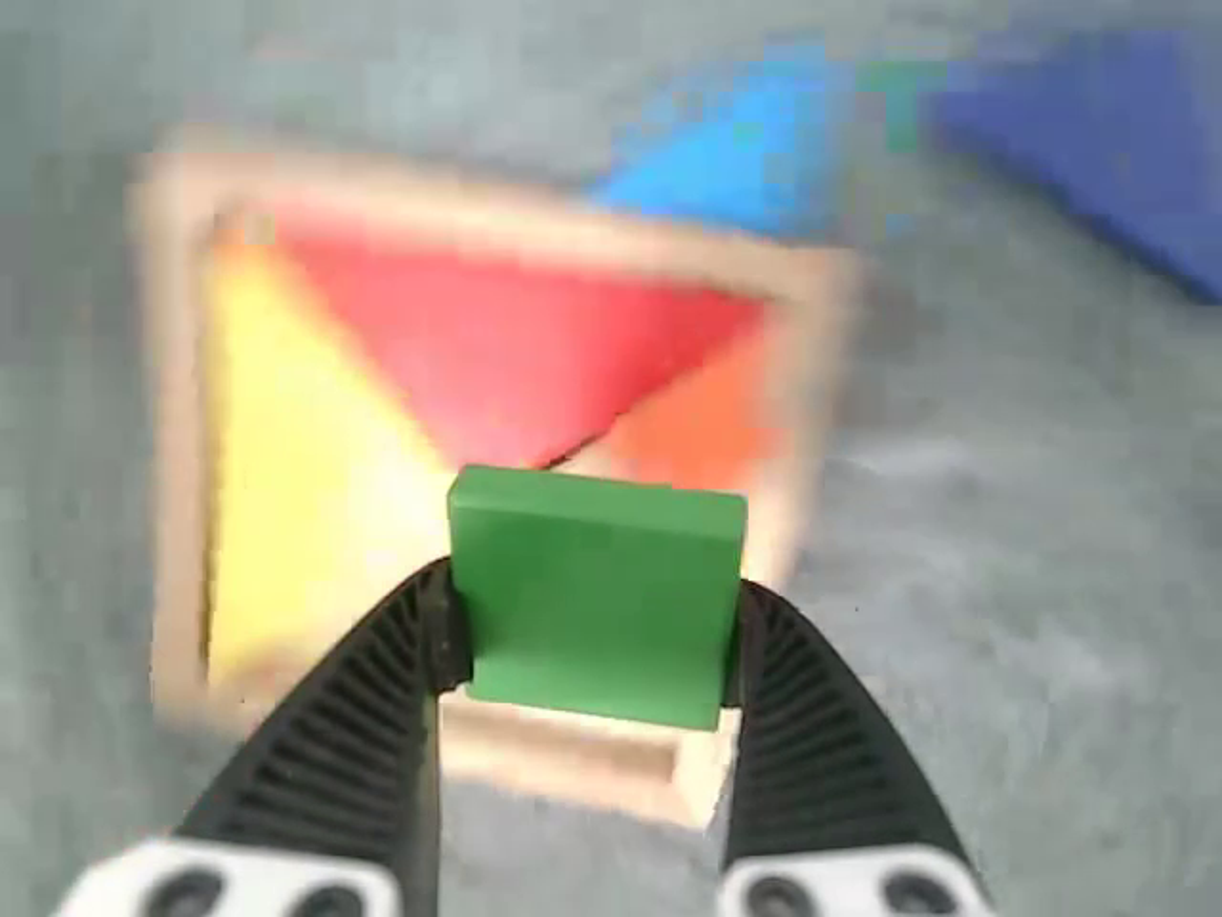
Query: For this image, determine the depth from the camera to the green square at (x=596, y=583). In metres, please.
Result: 0.115 metres
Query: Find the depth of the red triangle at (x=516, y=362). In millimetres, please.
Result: 160 millimetres
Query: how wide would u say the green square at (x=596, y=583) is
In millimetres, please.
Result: 38 millimetres
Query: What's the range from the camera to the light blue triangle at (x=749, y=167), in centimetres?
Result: 15.6 centimetres
